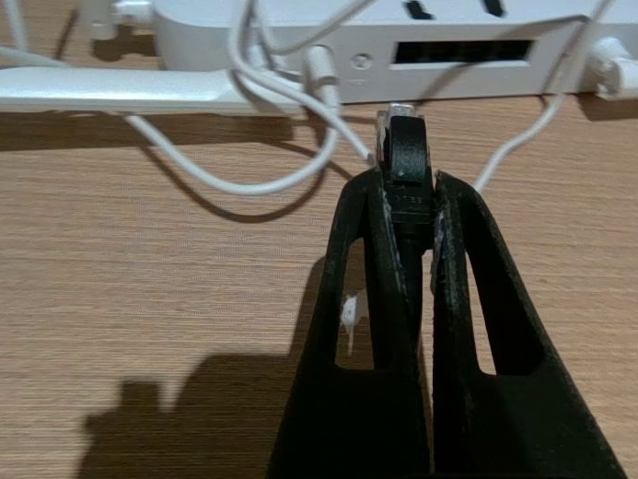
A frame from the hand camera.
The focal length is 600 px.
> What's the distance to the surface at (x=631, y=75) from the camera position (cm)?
21.3 centimetres, roughly.
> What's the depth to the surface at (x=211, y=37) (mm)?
It's 200 millimetres away.
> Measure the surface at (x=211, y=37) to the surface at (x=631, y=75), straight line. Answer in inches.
The distance is about 6.0 inches.
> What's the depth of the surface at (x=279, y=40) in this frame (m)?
I'd estimate 0.206 metres.
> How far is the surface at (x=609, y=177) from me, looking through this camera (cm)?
Somewhere near 22.4 centimetres.
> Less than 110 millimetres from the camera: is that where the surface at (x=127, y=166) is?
nope
